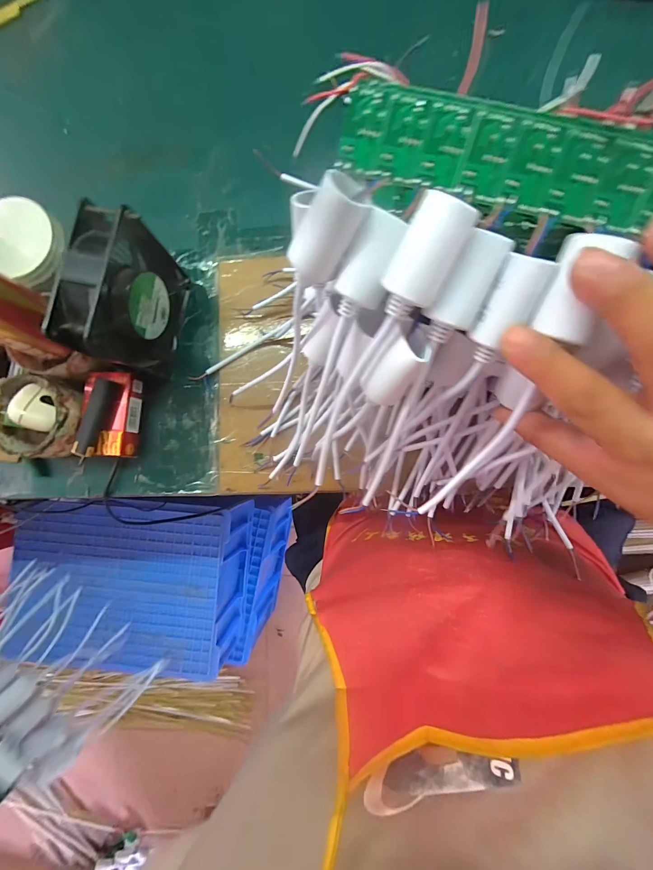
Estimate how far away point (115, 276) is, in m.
0.296
